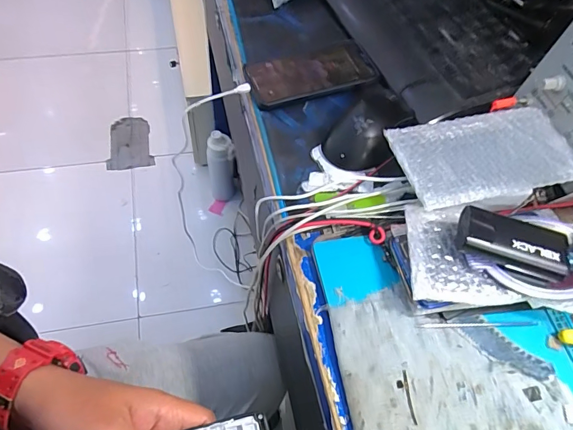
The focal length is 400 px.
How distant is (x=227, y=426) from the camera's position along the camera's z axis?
281 millimetres

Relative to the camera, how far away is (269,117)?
0.494 meters

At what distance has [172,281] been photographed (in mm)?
1223

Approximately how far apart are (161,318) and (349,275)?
3.024 feet

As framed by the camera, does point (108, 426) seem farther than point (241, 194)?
No

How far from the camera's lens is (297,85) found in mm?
511

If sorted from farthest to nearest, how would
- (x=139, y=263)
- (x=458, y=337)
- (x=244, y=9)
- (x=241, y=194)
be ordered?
1. (x=241, y=194)
2. (x=139, y=263)
3. (x=244, y=9)
4. (x=458, y=337)

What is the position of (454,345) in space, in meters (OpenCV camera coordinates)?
(0.145, 0.115, 0.349)

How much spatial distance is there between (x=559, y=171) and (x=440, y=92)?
16.8 centimetres

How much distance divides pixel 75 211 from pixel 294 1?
1175 mm

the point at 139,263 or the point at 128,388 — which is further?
the point at 139,263

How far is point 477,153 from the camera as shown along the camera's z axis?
41.1 cm

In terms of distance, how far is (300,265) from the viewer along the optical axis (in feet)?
1.284

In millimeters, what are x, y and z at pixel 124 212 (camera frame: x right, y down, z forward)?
(-582, -5, 1398)

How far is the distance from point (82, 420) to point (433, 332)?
0.288 meters

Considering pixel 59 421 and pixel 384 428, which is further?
pixel 384 428

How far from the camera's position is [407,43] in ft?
1.793

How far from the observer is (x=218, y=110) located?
47.99 inches

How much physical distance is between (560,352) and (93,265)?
143.3cm

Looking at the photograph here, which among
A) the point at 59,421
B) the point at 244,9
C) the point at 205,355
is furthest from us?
the point at 244,9

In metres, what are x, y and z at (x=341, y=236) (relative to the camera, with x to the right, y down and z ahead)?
(0.054, 0.024, 0.405)

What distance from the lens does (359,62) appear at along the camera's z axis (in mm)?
545

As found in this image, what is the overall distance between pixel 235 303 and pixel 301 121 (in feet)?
2.643
